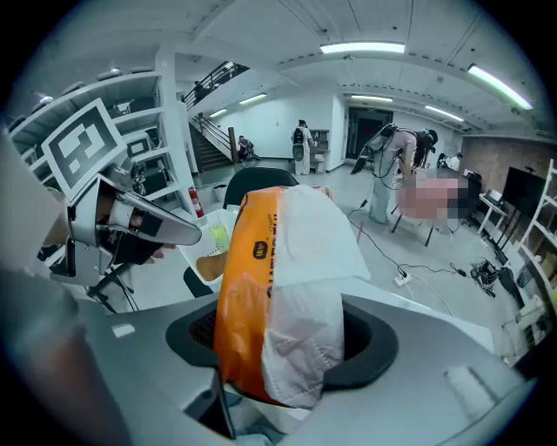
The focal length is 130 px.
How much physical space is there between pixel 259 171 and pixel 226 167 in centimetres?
419.3

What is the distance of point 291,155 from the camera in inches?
162.61

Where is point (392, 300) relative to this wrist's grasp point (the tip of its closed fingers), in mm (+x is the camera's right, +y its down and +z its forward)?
(430, 218, 257)

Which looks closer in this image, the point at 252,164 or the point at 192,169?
the point at 192,169

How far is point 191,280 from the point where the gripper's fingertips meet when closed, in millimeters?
587

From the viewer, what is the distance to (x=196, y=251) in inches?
21.50

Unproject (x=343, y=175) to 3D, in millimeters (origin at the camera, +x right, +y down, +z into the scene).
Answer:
(1894, -1524, 3486)

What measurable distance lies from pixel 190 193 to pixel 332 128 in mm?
3848

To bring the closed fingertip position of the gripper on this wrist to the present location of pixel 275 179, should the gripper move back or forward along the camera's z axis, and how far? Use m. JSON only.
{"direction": "forward", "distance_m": 0.371}

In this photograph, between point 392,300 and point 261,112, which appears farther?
point 261,112

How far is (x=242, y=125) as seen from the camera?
451.7cm

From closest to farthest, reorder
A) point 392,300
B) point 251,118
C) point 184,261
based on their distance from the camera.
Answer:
point 392,300 → point 184,261 → point 251,118

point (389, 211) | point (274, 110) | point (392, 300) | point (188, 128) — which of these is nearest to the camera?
point (392, 300)

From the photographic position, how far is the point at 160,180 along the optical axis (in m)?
1.076

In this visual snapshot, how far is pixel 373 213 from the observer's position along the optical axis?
1.535 m

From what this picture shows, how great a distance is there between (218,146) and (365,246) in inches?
215.53

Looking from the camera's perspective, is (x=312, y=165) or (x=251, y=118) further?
(x=251, y=118)

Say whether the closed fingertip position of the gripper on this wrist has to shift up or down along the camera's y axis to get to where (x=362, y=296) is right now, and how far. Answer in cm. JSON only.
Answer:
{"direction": "down", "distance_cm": 19.7}

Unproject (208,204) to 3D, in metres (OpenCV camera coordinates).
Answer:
(-1.242, -0.413, 2.156)

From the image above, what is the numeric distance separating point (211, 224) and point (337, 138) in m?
4.645

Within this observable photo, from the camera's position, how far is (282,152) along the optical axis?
4272mm

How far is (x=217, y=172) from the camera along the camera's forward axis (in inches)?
139.45

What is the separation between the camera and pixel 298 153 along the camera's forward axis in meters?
3.053

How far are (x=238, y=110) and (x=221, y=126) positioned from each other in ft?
4.463

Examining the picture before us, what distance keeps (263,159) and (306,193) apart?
5315mm

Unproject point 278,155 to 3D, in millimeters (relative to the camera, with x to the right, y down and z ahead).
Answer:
(-20, -2609, 4419)

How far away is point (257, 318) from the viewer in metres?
0.063
